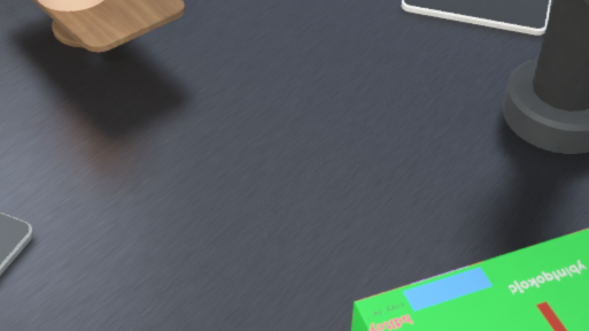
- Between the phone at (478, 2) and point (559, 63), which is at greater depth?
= phone at (478, 2)
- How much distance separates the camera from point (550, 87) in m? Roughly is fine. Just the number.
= 0.78
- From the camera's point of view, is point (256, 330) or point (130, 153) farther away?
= point (130, 153)
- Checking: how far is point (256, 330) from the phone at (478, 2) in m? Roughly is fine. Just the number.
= 0.46
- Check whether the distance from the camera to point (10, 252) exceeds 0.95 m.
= no
